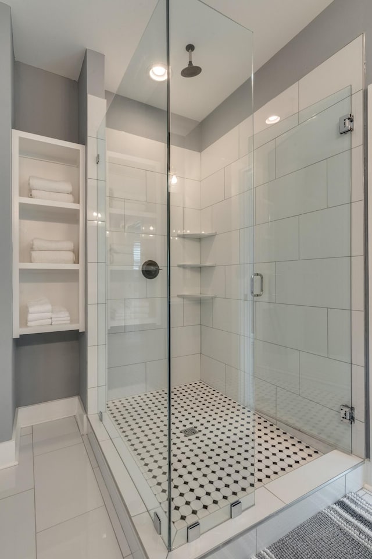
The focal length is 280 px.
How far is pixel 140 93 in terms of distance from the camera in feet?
3.84

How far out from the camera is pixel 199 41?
112 centimetres

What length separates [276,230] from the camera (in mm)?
1786

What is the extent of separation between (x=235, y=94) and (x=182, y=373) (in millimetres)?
1259

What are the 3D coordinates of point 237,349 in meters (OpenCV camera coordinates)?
(0.22, 0.30, 1.23)

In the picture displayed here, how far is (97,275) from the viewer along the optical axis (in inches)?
72.0

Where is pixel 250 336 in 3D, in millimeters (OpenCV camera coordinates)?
(275, 243, 1201)

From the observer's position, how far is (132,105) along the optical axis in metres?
1.25

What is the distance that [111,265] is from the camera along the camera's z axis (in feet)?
5.24

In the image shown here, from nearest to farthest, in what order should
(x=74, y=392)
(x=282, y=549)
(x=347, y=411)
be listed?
(x=282, y=549), (x=347, y=411), (x=74, y=392)

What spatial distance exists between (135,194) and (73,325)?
1.02 metres

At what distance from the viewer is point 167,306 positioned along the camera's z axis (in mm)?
940

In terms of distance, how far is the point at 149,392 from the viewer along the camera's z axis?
1.08 meters

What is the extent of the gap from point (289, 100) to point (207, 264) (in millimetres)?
1251

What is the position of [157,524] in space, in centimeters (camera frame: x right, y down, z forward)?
(-10, 82, 94)

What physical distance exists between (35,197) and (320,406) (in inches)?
81.8

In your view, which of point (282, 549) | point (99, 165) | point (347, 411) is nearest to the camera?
point (282, 549)

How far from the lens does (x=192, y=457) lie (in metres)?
1.19

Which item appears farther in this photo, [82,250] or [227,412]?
[82,250]

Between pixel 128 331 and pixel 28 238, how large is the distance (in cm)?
111

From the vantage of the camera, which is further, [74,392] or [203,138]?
[74,392]

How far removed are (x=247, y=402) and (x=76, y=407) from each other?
1.43 m
